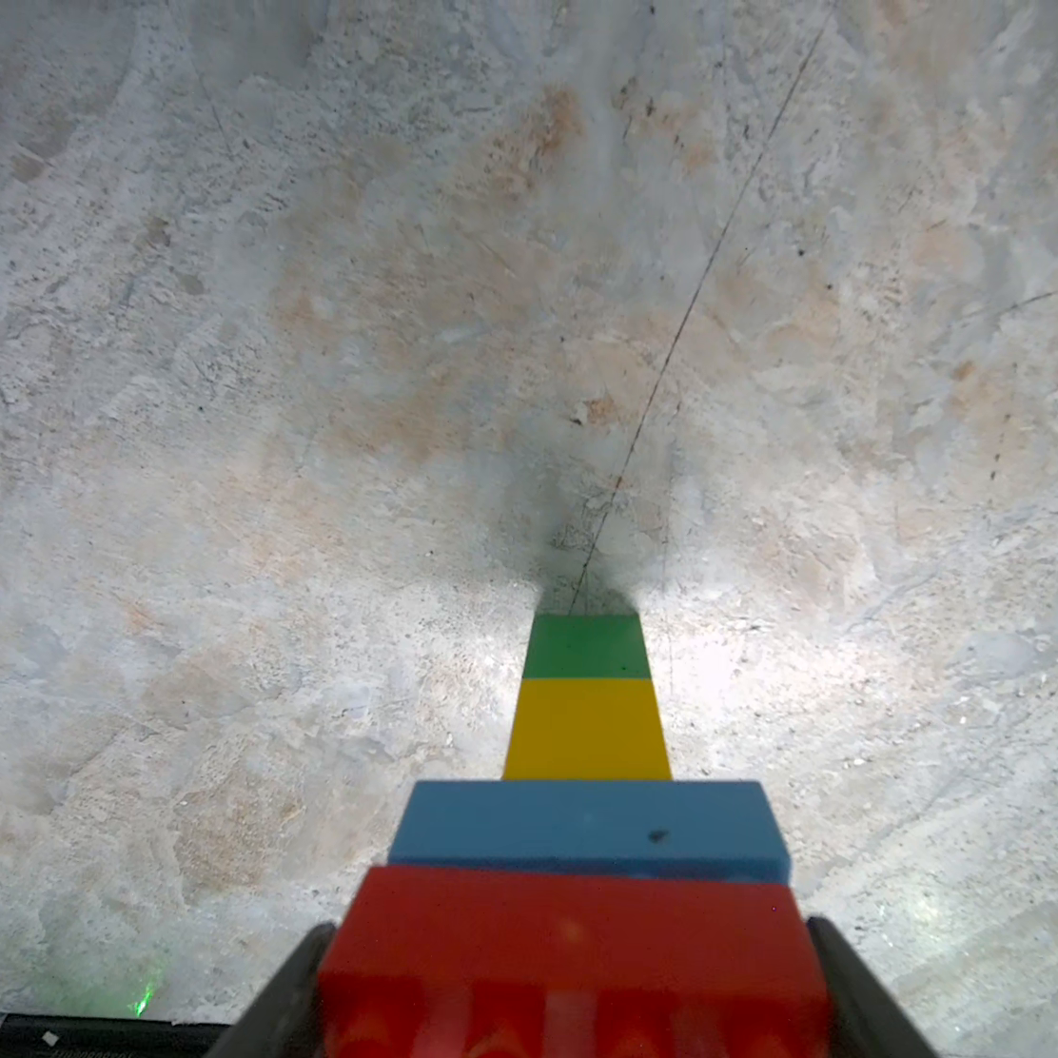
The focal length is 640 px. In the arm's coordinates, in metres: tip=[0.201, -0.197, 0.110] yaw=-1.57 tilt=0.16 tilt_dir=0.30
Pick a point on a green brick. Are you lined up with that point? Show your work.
Green brick: pixel (578, 644)
Where the gripper would land: (572, 946)
Offset right in the image: about -0.002 m
Offset up in the image: about 0.010 m
Image right, in the arm's axes = (cos(yaw), sin(yaw)) = (cos(-1.57), sin(-1.57)) = (0.001, -1.000)
Image up, in the arm's axes = (-sin(yaw), cos(yaw)) = (1.000, 0.001)
Move = offset right * image right + offset up * image up = -0.002 * (0.001, -1.000) + 0.010 * (1.000, 0.001) = (0.010, 0.002) m
New position = tip + move = (0.201, -0.197) + (0.010, 0.002) = (0.211, -0.195) m
Distance to move = sqrt(0.010^2 + 0.002^2) = 0.010 m
Lined up (within 0.02 m)? 0.010 < 0.02, so yes
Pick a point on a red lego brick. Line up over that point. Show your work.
Red lego brick: pixel (535, 1005)
Where the gripper would land: (572, 946)
Offset right in the image: about -0.003 m
Offset up in the image: about 0.008 m, after correcting for the viewing angle (in raw pixels, the point is below the landing spot)
Image right, in the arm's axes = (cos(yaw), sin(yaw)) = (cos(-1.57), sin(-1.57)) = (0.001, -1.000)
Image up, in the arm's axes = (-sin(yaw), cos(yaw)) = (1.000, 0.001)
Move = offset right * image right + offset up * image up = -0.003 * (0.001, -1.000) + 0.008 * (1.000, 0.001) = (0.008, 0.003) m
New position = tip + move = (0.201, -0.197) + (0.008, 0.003) = (0.209, -0.194) m
Distance to move = sqrt(0.008^2 + 0.003^2) = 0.009 m
Lined up before the move (within 0.02 m)? 0.009 < 0.02, so yes
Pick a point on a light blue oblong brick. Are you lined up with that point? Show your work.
Light blue oblong brick: pixel (668, 830)
Where the gripper would land: (572, 946)
Offset right in the image: about 0.015 m
Offset up in the image: about 0.010 m
Image right, in the arm's axes = (cos(yaw), sin(yaw)) = (cos(-1.57), sin(-1.57)) = (0.001, -1.000)
Image up, in the arm's axes = (-sin(yaw), cos(yaw)) = (1.000, 0.001)
Move = offset right * image right + offset up * image up = 0.015 * (0.001, -1.000) + 0.010 * (1.000, 0.001) = (0.010, -0.015) m
New position = tip + move = (0.201, -0.197) + (0.010, -0.015) = (0.211, -0.212) m
Distance to move = sqrt(0.010^2 + (-0.015)^2) = 0.018 m
Lined up (within 0.02 m)? 0.018 < 0.02, so yes
